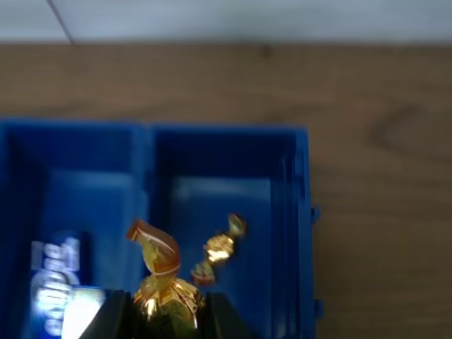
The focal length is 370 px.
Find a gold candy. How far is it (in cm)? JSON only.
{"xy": [219, 246], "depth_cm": 28.6}
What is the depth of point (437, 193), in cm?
29.6
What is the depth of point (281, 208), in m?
0.260
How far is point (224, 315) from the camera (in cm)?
7.9
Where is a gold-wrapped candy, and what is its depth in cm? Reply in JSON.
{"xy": [169, 302], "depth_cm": 8.6}
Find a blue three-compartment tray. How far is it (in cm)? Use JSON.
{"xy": [39, 178], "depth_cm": 29.6}
